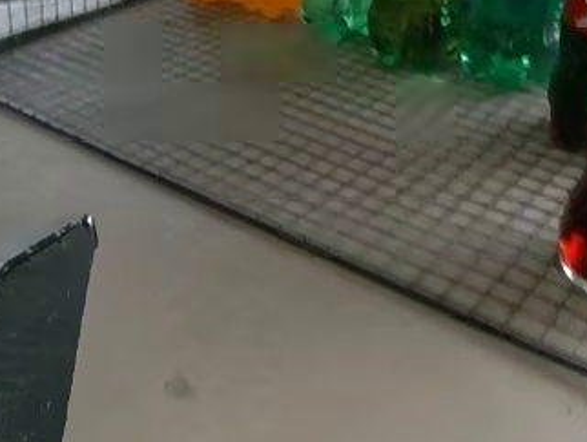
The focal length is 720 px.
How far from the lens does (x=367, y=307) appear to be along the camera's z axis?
276 millimetres

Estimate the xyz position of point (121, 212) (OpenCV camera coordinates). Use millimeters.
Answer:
(-78, -4, 323)

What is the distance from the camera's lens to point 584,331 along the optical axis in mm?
265

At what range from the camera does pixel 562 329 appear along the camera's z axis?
0.871 feet

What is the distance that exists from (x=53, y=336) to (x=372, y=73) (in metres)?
0.38

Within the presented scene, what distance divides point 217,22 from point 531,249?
0.30 meters

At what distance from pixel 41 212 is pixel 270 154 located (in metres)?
0.12

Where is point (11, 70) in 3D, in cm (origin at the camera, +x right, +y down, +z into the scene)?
(-17.7, -9.5, 44.0)

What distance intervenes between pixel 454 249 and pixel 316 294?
64 millimetres

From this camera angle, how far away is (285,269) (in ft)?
0.96

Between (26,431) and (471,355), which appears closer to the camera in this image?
(26,431)

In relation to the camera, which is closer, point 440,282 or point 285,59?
point 440,282

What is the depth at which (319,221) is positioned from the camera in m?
0.32

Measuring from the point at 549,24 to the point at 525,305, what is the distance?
0.626 feet

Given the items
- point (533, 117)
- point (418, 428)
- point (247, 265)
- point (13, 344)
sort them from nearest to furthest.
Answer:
point (13, 344), point (418, 428), point (247, 265), point (533, 117)

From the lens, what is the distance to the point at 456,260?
0.30m

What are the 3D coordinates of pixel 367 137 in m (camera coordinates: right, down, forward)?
(0.039, -0.044, 0.378)

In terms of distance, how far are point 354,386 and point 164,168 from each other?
15.7 centimetres

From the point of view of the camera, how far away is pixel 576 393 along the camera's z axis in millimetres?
243

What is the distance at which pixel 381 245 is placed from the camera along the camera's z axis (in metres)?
0.30

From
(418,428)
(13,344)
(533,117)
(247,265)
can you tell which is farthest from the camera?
(533,117)

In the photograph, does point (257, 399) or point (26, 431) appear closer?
point (26, 431)

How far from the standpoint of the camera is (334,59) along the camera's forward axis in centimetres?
45.7
